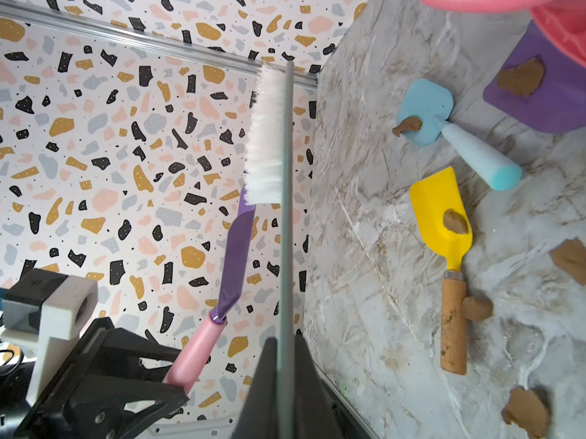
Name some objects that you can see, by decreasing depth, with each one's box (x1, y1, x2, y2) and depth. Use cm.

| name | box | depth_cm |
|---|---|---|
| brown clay piece | [392, 116, 423, 137] | 38.0 |
| light blue shovel | [397, 79, 522, 191] | 35.2 |
| yellow shovel with wooden handle | [410, 167, 472, 375] | 31.8 |
| brown clay piece | [443, 209, 468, 234] | 30.0 |
| brown clay piece | [460, 297, 493, 322] | 26.3 |
| brown clay piece | [497, 57, 545, 97] | 24.0 |

